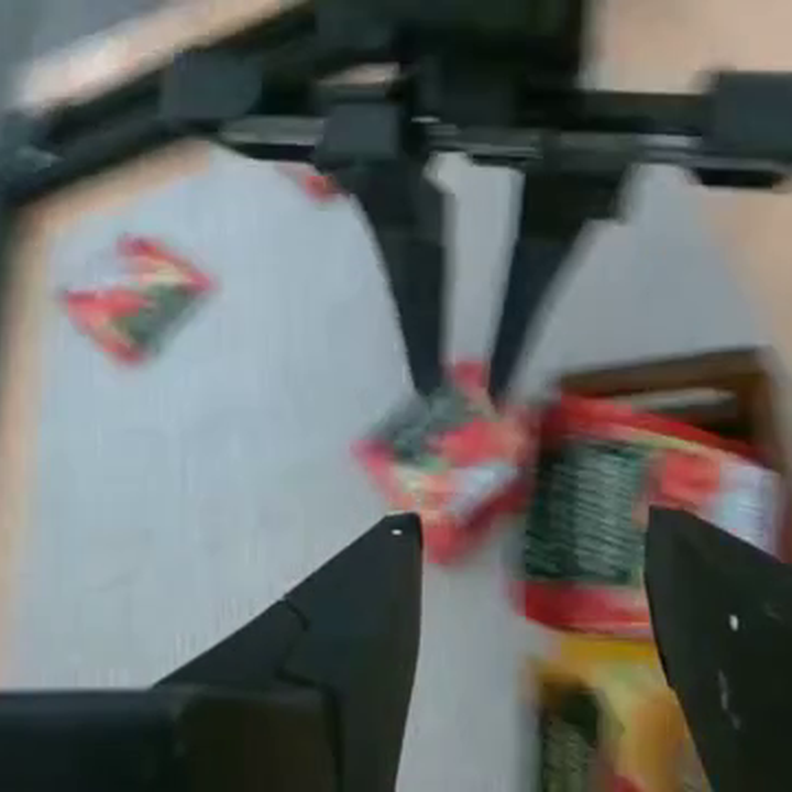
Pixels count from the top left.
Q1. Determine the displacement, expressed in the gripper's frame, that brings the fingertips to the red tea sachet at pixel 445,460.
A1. It's 17mm to the left, 69mm down and 175mm forward.

